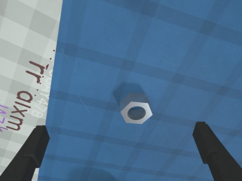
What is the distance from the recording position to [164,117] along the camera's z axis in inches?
7.97

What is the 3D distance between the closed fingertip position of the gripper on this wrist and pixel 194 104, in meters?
0.103

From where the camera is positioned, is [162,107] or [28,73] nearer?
[28,73]

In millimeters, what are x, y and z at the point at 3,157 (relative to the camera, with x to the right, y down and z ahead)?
(-136, 77, 230)

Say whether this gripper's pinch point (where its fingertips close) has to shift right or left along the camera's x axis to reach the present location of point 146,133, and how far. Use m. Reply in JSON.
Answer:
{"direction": "right", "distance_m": 0.028}

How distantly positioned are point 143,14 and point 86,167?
0.631 ft

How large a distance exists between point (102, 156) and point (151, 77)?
0.120 metres

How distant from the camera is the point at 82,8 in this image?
138 millimetres

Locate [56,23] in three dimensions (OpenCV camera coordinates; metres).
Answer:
(-0.047, -0.048, 0.144)

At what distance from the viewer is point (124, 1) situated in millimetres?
136

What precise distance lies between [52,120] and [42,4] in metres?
0.110

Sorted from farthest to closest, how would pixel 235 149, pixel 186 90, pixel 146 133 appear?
pixel 235 149 → pixel 146 133 → pixel 186 90

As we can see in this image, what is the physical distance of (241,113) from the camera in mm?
203

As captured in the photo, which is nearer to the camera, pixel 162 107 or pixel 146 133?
pixel 162 107

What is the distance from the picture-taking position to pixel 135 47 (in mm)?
156

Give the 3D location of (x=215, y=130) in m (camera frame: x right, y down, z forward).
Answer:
(0.103, 0.043, 0.216)

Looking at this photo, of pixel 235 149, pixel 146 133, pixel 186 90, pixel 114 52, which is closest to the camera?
pixel 114 52

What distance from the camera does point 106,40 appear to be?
0.152 m

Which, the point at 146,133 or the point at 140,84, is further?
the point at 146,133

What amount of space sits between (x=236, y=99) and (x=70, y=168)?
0.203m

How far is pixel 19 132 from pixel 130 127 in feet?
0.382

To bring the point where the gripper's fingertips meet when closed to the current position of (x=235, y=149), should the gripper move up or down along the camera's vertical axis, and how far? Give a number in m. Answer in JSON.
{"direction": "down", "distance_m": 0.048}

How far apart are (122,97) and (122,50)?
47mm

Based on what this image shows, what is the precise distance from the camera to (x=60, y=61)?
0.161 meters

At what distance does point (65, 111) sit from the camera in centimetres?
19.2

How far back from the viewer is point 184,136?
220 mm

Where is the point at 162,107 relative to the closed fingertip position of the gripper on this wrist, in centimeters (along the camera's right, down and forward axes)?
(4.0, -0.8, 7.4)
